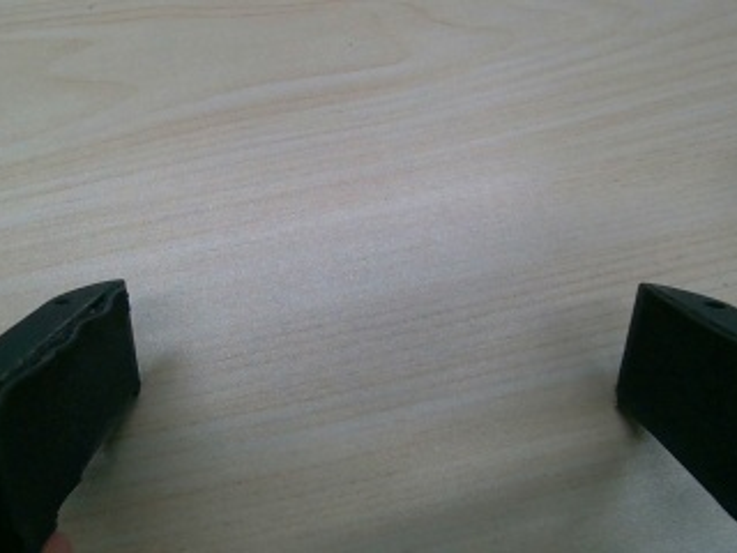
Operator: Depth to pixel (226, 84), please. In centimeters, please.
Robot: 13.0 cm
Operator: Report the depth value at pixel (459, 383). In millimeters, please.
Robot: 100 mm
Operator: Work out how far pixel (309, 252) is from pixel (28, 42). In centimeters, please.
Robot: 10.5 cm
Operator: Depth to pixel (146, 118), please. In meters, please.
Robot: 0.124 m
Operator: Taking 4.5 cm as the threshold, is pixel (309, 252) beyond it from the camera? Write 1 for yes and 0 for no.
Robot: 1
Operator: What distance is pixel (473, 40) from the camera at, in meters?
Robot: 0.142 m
